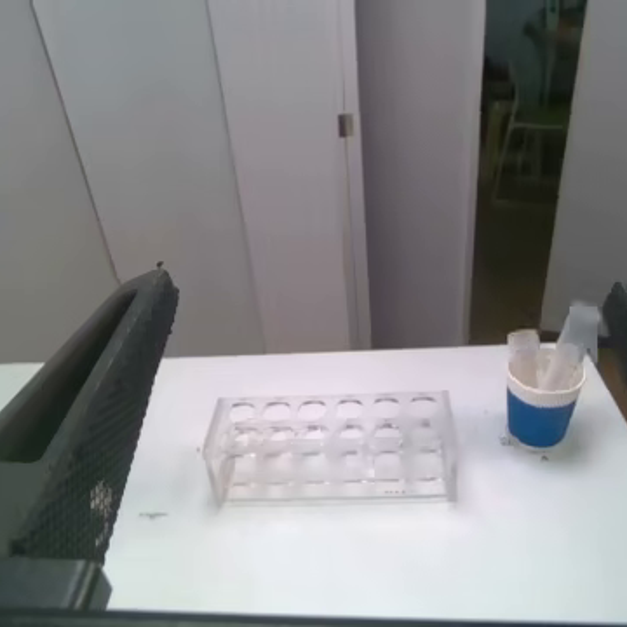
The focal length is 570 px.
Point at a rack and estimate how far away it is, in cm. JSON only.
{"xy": [333, 448], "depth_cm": 53.7}
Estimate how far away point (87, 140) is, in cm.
141.0
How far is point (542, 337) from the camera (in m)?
1.893
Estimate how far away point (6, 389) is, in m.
0.751
